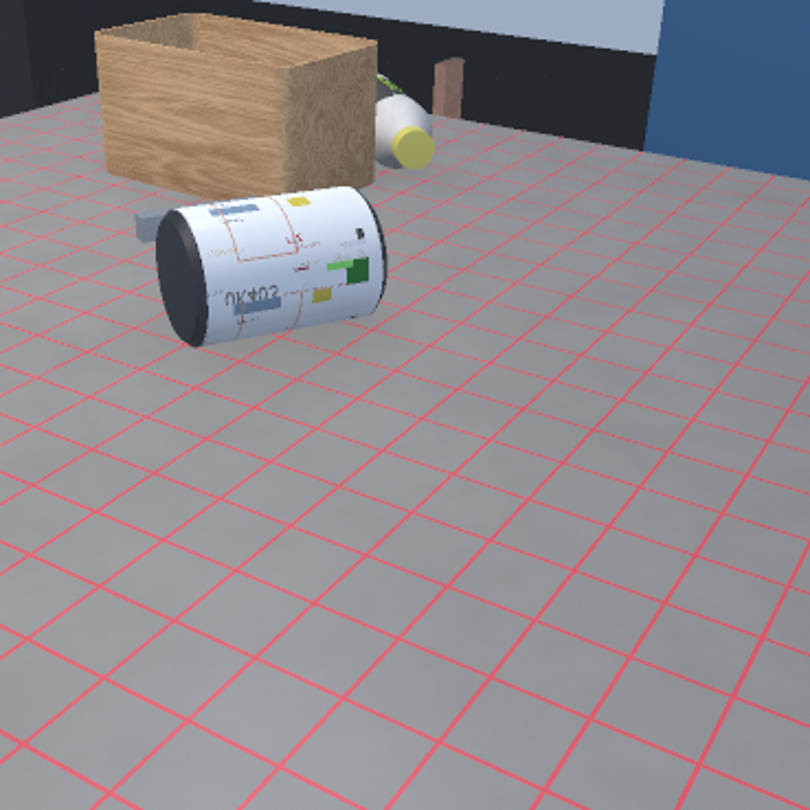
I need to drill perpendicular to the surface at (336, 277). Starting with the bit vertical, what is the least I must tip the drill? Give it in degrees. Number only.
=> 86
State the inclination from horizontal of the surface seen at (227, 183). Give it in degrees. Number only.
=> 90
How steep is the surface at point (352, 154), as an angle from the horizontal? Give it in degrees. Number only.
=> 90
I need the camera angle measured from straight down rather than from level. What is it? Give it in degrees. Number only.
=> 62
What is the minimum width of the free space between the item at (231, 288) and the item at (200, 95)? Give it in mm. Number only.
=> 131
